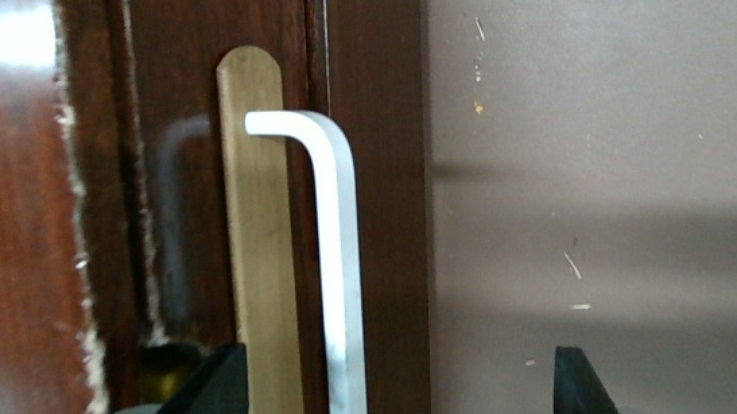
the pale wood strip at pixel column 263, row 238 sideways distance from gripper	left 45 mm
the pale wood strip at pixel column 263, row 238 offset from the jaw tips along pointing direction	8 mm
up-down alignment to the pale wood strip at pixel column 263, row 238, tool frame	up 37 mm
